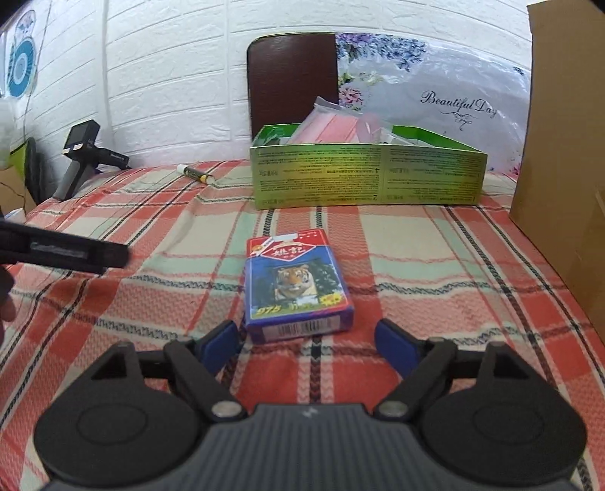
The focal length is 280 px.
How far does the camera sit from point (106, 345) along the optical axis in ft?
0.450

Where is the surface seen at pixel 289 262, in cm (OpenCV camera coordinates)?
(-1.4, 0.0, 18.1)

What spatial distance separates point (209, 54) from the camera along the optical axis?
416 mm

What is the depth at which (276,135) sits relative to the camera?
1.396 feet

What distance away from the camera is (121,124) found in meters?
0.491

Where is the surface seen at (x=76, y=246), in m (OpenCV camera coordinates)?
(-0.126, -0.009, 0.112)

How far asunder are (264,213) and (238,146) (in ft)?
1.032

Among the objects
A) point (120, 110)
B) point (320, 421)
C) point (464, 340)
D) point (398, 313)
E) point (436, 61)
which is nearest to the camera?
point (320, 421)

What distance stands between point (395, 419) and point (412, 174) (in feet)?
0.901

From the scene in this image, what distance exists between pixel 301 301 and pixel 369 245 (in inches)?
4.00

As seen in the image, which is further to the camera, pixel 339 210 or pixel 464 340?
pixel 339 210

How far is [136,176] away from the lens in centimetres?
45.6

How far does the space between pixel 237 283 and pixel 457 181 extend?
26.4cm

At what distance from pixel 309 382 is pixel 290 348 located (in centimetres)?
2.3

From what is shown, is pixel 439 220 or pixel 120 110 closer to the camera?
pixel 439 220

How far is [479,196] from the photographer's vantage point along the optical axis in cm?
29.8

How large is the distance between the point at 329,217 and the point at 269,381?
0.181 metres

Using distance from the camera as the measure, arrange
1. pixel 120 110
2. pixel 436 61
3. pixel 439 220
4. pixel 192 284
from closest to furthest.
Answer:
pixel 192 284 → pixel 439 220 → pixel 436 61 → pixel 120 110

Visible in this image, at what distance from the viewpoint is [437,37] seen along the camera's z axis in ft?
1.205

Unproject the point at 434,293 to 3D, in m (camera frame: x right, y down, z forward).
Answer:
(0.085, 0.021, 0.179)

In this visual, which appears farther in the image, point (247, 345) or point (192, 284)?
point (192, 284)

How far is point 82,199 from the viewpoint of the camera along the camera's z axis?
0.371 m

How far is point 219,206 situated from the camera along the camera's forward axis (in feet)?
1.002
